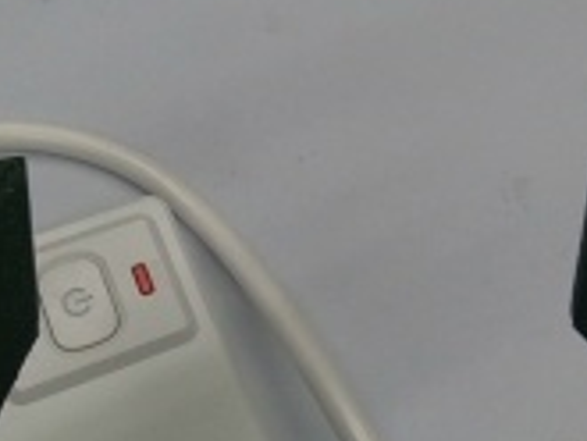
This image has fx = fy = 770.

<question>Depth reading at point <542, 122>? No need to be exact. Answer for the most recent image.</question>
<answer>~218 mm.</answer>
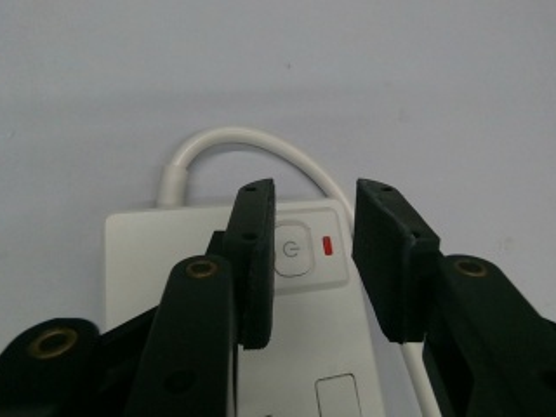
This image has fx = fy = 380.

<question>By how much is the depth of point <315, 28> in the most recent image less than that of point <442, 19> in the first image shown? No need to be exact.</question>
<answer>31 mm.</answer>
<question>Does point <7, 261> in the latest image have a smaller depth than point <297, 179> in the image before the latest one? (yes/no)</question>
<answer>Yes.</answer>
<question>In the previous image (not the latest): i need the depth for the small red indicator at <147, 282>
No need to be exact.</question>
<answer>~155 mm.</answer>
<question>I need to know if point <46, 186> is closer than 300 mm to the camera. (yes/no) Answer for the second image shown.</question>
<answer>Yes.</answer>
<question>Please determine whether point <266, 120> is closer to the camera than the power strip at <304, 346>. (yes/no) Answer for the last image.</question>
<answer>No.</answer>
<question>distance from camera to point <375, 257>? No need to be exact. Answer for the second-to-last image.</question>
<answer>~194 mm.</answer>
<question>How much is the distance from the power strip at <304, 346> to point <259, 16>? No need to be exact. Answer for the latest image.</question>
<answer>~159 mm.</answer>
